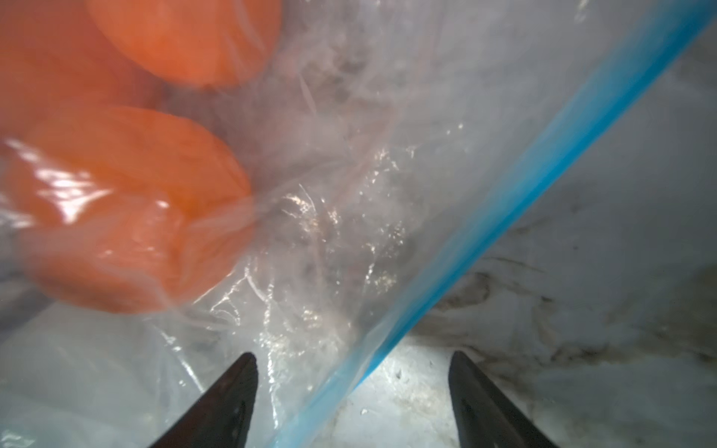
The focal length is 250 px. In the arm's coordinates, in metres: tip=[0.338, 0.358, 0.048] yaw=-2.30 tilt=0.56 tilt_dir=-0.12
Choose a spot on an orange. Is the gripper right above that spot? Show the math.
Orange: at (130, 189)
Going straight down, the gripper lands at: (373, 335)
Offset right in the image: about -0.052 m
Offset up in the image: about 0.058 m
Image right, in the arm's axes = (cos(yaw), sin(yaw)) = (cos(-2.30), sin(-2.30)) = (-0.666, -0.746)
Image up, in the arm's axes = (-sin(yaw), cos(yaw)) = (0.746, -0.666)
Move = offset right * image right + offset up * image up = -0.052 * (-0.666, -0.746) + 0.058 * (0.746, -0.666) = (0.078, 0.000) m
Goal = tip + move = (0.338, 0.358) + (0.078, 0.000) = (0.416, 0.358) m
Distance to move = sqrt(0.078^2 + 0.000^2) = 0.078 m
Lined up (within 0.02 m)? 0.078 >= 0.02, so no
